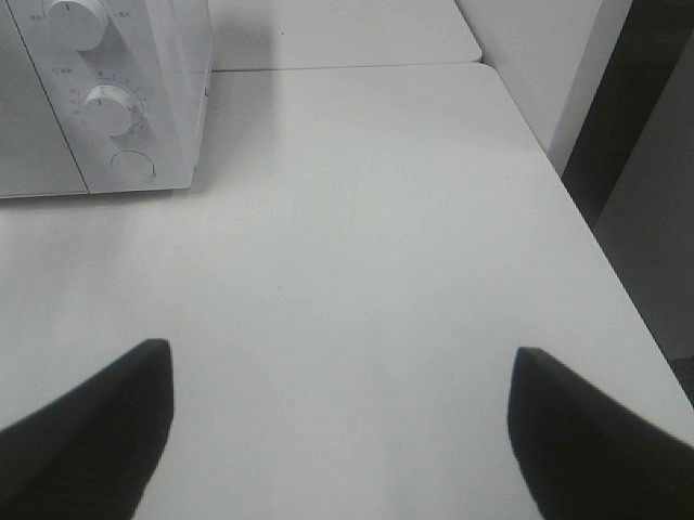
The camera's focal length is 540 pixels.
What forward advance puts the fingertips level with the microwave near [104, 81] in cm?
34.0 cm

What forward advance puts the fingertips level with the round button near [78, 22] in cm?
30.4 cm

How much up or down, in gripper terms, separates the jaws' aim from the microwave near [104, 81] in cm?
up: 3.6 cm

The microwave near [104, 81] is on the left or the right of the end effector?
left

